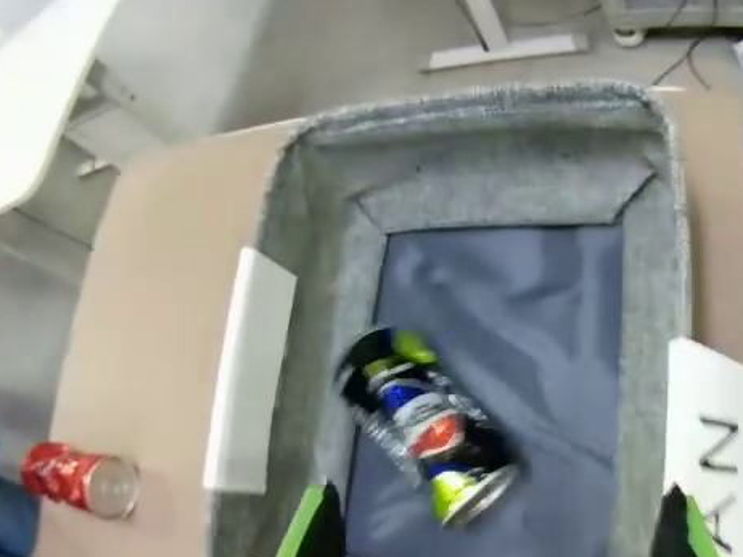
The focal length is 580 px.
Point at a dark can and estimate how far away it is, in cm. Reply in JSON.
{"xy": [431, 429], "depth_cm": 29.8}
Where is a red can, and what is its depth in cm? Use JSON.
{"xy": [92, 483], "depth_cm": 38.2}
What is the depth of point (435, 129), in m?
0.302
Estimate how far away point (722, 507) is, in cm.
21.1
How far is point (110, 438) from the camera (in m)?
0.443
